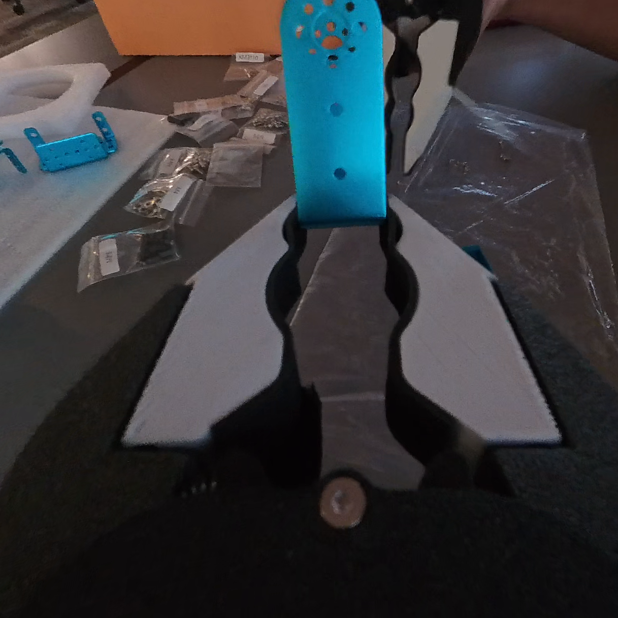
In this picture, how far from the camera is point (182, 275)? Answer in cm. Roughly 26.4 centimetres from the viewpoint.
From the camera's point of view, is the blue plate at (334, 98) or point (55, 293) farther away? Point (55, 293), it's more distant.
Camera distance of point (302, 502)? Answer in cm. 5.7 centimetres.
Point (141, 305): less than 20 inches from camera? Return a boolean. true
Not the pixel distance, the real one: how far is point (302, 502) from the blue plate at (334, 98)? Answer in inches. I'd say 3.5 inches.
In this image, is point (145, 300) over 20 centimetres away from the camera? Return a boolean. true
